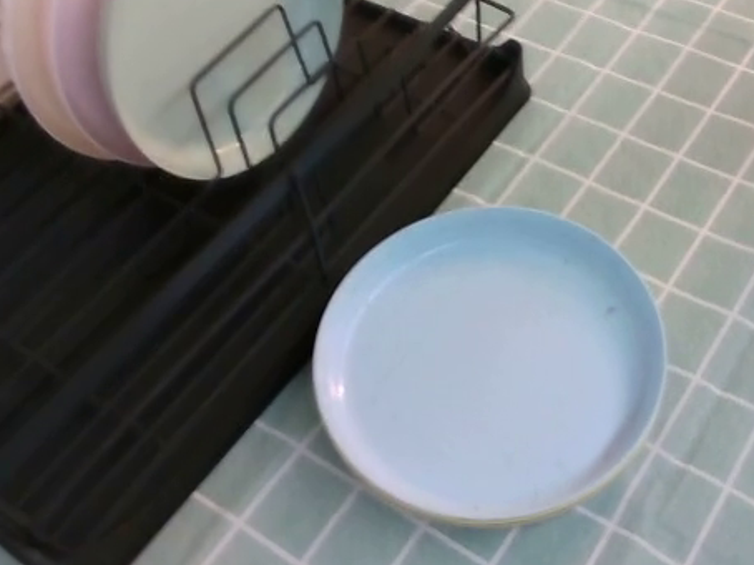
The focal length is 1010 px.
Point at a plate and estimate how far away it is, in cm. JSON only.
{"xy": [490, 361], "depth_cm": 55.7}
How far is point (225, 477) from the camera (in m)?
0.539
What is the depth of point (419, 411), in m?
0.538
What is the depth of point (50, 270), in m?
0.616
